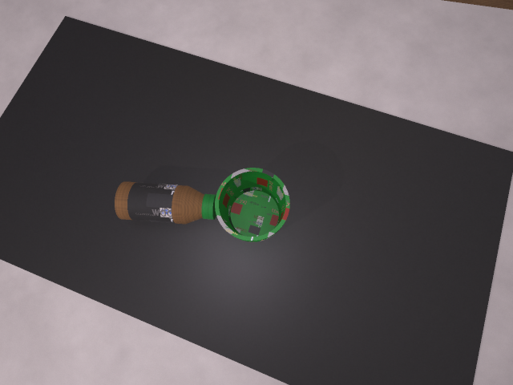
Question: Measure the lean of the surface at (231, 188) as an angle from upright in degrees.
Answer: around 6°

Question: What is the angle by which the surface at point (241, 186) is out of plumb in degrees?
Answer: around 7°

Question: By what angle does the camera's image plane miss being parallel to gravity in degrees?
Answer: around 74°

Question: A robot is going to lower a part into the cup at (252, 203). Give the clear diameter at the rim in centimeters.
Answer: around 7.3 centimeters

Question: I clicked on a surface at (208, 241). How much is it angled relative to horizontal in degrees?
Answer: around 0°

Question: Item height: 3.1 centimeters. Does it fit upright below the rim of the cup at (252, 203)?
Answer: yes

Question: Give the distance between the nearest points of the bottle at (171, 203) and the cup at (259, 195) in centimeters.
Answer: around 0.7 centimeters

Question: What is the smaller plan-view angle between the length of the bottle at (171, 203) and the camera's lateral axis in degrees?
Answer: around 5°

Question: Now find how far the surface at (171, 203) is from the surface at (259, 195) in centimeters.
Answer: around 10.9 centimeters

